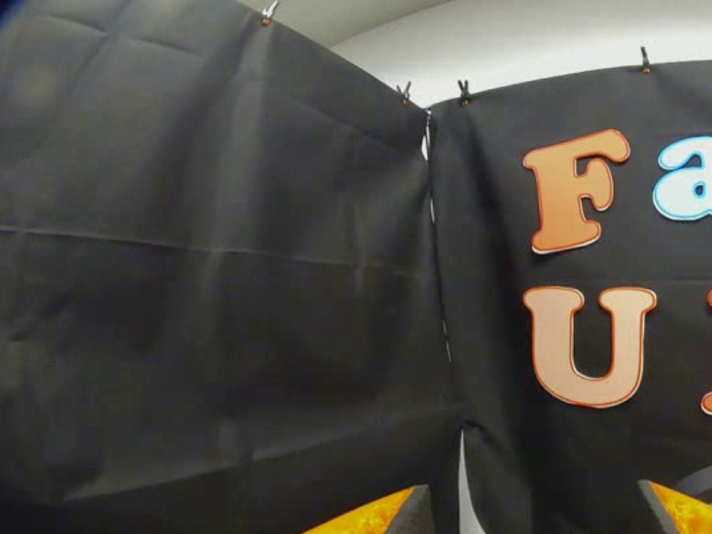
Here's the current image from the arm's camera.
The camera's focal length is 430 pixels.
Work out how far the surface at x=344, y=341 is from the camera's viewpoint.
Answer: 34.7 inches
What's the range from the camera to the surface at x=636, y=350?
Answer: 28.6 inches
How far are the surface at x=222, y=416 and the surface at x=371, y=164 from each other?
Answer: 28.3 inches
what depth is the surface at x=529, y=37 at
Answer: 43.3 inches
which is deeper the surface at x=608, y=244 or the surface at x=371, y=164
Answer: The surface at x=371, y=164
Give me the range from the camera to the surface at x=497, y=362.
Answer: 40.3 inches
